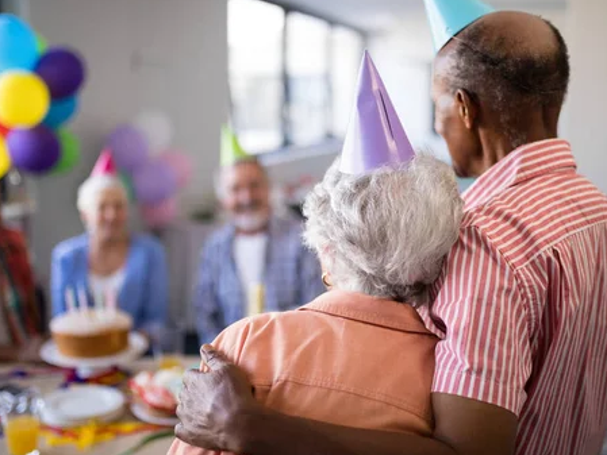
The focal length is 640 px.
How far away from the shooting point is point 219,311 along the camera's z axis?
9.19ft

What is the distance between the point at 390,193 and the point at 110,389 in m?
1.20

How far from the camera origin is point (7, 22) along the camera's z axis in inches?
109

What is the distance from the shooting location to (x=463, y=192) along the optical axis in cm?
119

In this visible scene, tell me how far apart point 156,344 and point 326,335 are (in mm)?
1182

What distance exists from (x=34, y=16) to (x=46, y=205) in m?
1.05

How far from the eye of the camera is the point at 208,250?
284 cm

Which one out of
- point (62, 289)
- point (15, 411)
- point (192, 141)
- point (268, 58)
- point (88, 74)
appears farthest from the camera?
point (268, 58)

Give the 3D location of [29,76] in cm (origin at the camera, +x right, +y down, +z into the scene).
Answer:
(-119, -66, 278)

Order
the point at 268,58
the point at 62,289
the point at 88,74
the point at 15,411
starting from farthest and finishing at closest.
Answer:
the point at 268,58 > the point at 88,74 > the point at 62,289 > the point at 15,411

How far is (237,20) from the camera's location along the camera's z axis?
5.92 metres

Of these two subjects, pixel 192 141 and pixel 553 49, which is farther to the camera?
pixel 192 141

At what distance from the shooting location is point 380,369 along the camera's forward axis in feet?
2.78

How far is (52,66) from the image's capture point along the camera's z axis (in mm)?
2924

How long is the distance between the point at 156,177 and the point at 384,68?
8.99 m

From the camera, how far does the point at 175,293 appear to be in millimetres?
4627

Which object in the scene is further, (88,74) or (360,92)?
(88,74)

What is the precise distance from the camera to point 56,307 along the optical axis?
2.70m

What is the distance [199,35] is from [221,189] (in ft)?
8.57

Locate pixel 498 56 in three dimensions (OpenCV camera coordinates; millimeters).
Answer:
(315, -277, 1020)

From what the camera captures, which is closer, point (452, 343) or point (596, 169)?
point (452, 343)

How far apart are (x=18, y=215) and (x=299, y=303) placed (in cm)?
170

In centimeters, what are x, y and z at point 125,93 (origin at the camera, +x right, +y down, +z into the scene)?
(-119, -90, 428)
